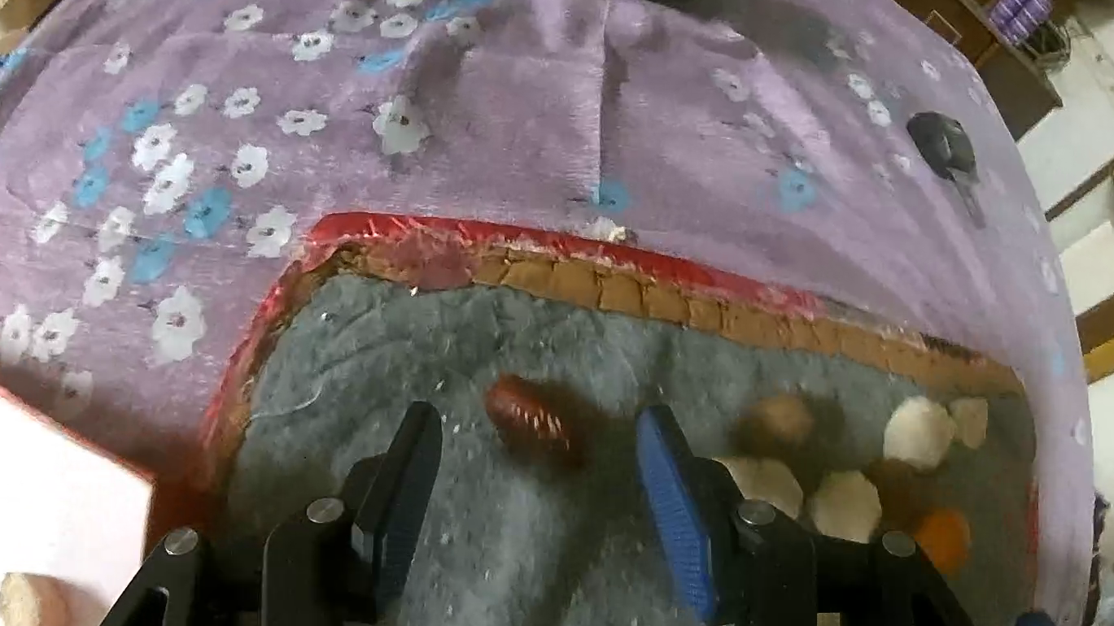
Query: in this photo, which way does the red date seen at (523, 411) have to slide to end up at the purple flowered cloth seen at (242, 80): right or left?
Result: left
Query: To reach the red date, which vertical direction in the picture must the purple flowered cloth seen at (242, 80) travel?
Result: down
